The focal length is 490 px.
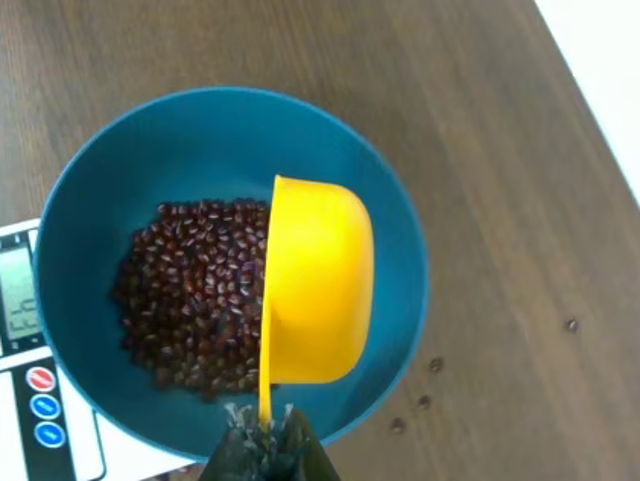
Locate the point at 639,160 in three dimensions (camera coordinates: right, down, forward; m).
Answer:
(0.250, -0.063, 0.411)

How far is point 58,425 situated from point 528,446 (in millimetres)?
283

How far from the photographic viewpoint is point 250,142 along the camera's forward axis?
0.262 metres

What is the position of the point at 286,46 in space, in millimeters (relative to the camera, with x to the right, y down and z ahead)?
(-27, -149, 382)

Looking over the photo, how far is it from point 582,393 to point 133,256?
0.309 m

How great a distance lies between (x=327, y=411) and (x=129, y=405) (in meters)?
0.086

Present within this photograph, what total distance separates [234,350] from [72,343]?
0.084 metres

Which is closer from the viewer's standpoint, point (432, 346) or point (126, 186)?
point (126, 186)

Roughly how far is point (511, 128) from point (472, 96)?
0.041 m

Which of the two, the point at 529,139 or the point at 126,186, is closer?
the point at 126,186

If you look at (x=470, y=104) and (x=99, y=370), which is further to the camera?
(x=470, y=104)

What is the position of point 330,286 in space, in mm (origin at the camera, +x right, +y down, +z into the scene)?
(2, 12, 128)

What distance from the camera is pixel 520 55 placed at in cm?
44.3

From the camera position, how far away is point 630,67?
1.322 feet

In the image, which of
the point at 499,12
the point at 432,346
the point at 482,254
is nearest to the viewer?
the point at 432,346

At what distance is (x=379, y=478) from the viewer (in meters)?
0.294

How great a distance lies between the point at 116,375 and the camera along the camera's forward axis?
216 millimetres

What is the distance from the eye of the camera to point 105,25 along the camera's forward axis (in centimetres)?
34.8

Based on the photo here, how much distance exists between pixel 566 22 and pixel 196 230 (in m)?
0.377

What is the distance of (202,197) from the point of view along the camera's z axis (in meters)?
0.280

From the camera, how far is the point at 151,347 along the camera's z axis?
9.47 inches

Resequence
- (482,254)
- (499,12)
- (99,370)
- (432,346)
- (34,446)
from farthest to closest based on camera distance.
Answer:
1. (499,12)
2. (482,254)
3. (432,346)
4. (34,446)
5. (99,370)

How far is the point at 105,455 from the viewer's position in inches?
9.42
